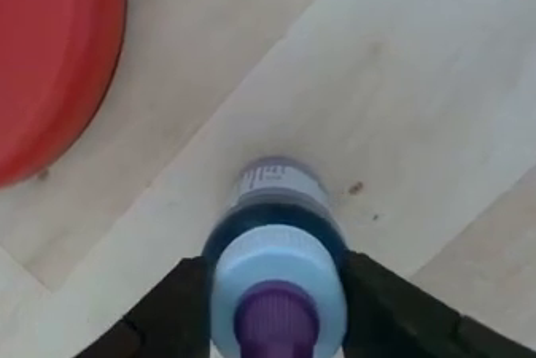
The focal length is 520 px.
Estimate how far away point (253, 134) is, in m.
0.18
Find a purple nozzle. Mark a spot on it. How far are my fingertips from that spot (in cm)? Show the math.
Where the fingertips would meet: pixel (268, 268), depth ≈ 11.0 cm
Purple nozzle: pixel (274, 317), depth ≈ 8.6 cm
Forward = object depth - fingertip depth = 8.6 - 11.0 = -2.4 cm
Right of the fingertips ≈ -0.1 cm
Down from the fingertips ≈ 0.4 cm
Straight-line distance = √(forward² + right² + down²) = √((-2.4)² + (-0.1)² + 0.4²) = 2.4 cm
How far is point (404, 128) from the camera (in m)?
0.18
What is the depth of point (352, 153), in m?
0.18
